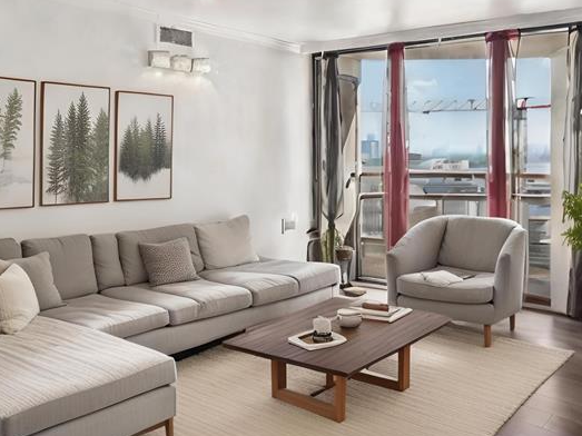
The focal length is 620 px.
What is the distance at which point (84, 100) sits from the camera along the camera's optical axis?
4662 mm

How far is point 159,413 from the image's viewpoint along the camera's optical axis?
315 cm

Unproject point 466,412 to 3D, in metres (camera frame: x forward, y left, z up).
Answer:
(3.57, -0.97, -1.06)

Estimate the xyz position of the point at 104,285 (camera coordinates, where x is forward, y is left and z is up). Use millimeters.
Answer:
(4571, 1339, -471)

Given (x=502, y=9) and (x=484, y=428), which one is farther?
(x=502, y=9)

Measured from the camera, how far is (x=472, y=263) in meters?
5.43

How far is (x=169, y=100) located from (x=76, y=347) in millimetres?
2705

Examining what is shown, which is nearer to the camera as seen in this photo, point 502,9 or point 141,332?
point 141,332

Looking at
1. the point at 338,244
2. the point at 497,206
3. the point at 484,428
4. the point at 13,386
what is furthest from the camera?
the point at 338,244

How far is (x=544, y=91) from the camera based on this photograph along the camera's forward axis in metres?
5.72

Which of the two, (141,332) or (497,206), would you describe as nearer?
(141,332)

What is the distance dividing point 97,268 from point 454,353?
2.63 m

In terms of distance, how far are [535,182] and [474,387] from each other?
2.65m

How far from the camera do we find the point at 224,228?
18.2ft

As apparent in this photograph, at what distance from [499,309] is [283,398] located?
1.88 meters

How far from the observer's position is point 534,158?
581 cm

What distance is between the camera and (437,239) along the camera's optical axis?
5.62 m

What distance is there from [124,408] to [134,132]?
2.65m

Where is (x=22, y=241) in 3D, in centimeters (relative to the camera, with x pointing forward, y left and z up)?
(429, 181, -15)

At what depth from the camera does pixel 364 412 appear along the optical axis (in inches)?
141

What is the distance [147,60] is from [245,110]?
1.28m

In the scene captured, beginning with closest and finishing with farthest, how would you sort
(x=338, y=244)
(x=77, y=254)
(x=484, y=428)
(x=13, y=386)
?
1. (x=13, y=386)
2. (x=484, y=428)
3. (x=77, y=254)
4. (x=338, y=244)

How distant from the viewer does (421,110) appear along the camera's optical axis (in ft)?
21.2
